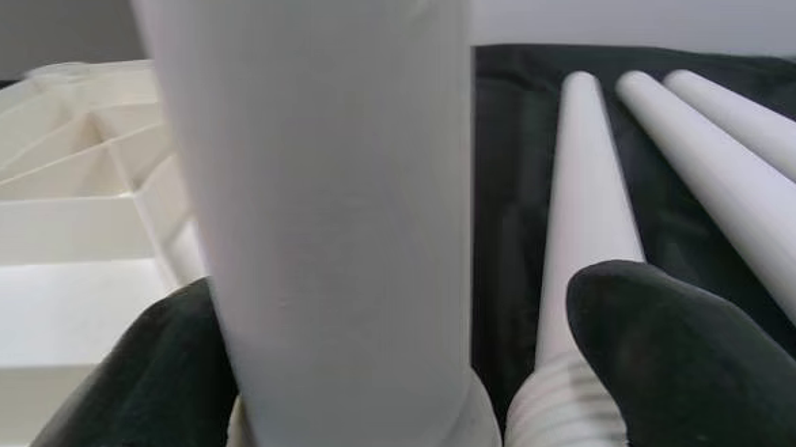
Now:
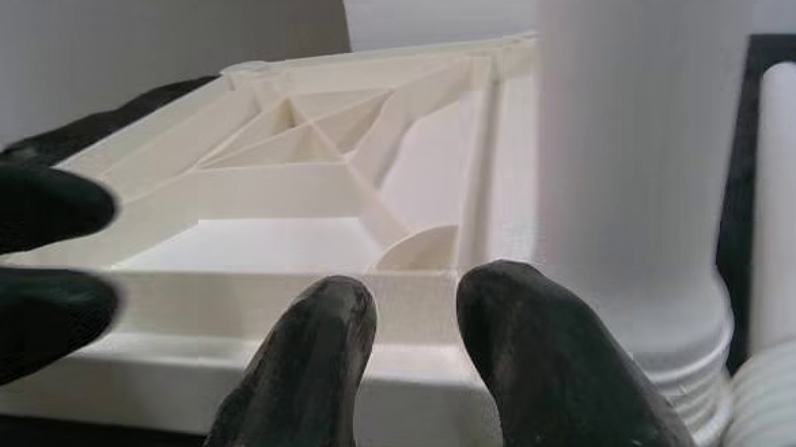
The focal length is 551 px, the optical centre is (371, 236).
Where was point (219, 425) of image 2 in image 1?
on the gripper
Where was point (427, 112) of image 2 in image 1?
hidden
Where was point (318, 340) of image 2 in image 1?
on the gripper
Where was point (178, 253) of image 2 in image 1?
out of view
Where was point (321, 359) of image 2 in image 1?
on the gripper
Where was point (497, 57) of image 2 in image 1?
hidden
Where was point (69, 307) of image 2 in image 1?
out of view
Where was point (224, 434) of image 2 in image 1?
on the gripper
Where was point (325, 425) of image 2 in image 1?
on the gripper
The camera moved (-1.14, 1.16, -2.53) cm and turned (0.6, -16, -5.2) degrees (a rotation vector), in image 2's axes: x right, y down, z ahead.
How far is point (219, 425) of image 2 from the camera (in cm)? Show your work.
In image 1: it moves with the camera, so can't triangulate
Estimated depth ~ 6.4 cm
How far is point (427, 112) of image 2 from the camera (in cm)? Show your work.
In image 1: hidden, so can't triangulate
Estimated depth ~ 42.5 cm
